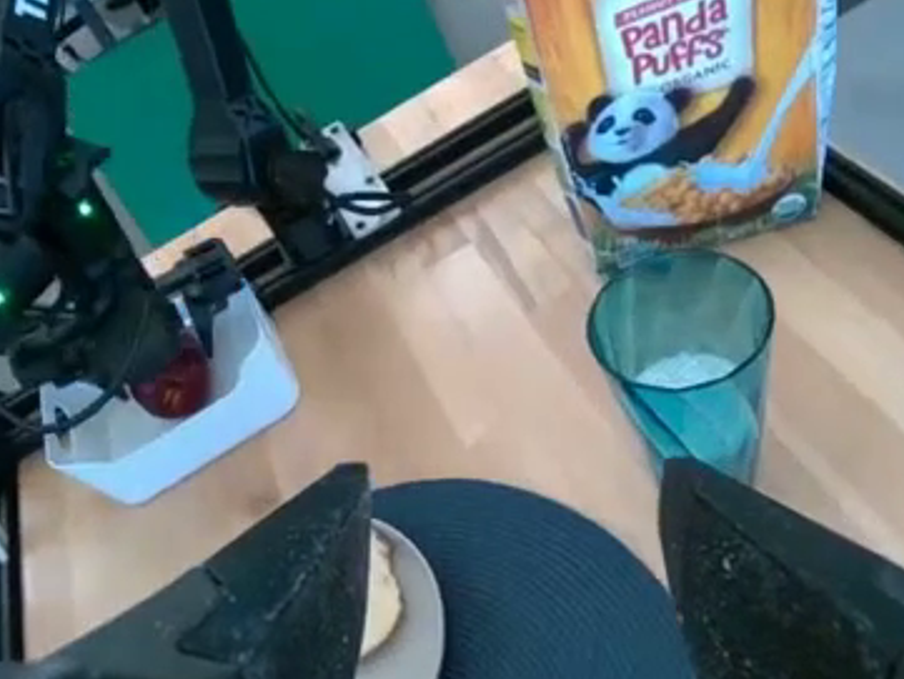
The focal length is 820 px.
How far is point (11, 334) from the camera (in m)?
0.50
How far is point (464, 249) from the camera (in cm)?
72.8
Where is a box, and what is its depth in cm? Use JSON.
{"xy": [672, 13], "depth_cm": 47.6}
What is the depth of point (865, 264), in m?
0.57
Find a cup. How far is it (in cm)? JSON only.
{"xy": [682, 309], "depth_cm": 45.0}
